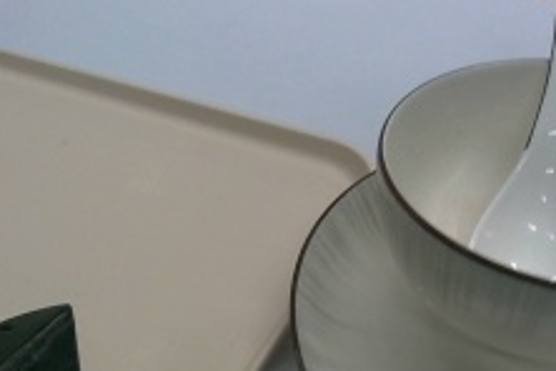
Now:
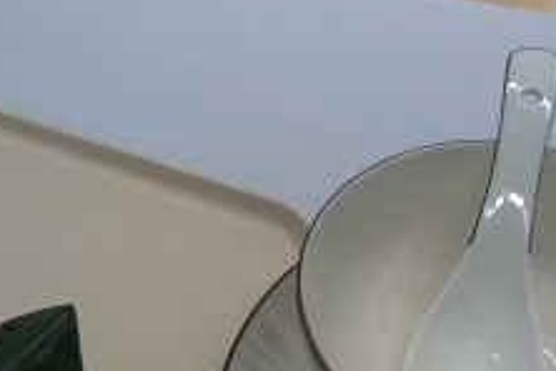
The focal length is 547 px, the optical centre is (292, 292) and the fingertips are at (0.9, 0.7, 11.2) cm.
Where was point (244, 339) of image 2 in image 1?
[311, 246]
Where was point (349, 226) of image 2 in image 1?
[411, 141]
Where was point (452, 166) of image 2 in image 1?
[506, 84]
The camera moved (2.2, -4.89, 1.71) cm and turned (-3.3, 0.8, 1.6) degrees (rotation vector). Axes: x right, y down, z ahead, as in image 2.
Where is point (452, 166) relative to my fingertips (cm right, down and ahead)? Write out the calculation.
Same point in image 1: (506, 84)
Lens distortion: small
Without the rotation = (506, 84) rotated by (3.3, -0.8, -1.6) degrees = (496, 42)
Parallax in y = 42 - 166 = -124 px
Pixels from centre = 42 - 292 = -250 px
Depth = (focal length × move down - pixels from centre × move ahead) / parallax = (547 × (-4.89) - (-250) × 1.71) / (-124) = (-2674.83 - (-427.5)) / (-124) = -2247.33 / (-124) = 18.1 cm
Right of the camera = (x - centre x) × depth / focal length = (452 - 292) × 18.1 / 547 = 5.3 cm
Down from the camera = (y - centre y) × depth / focal length = (166 - 292) × 18.1 / 547 = -4.2 cm
From the fingertips = (right, down, depth) - fingertips = (5.3, -4.2, 18.1) - (0.9, 0.7, 11.2) = (4.4, -4.9, 6.9) cm
Between the fingers? no
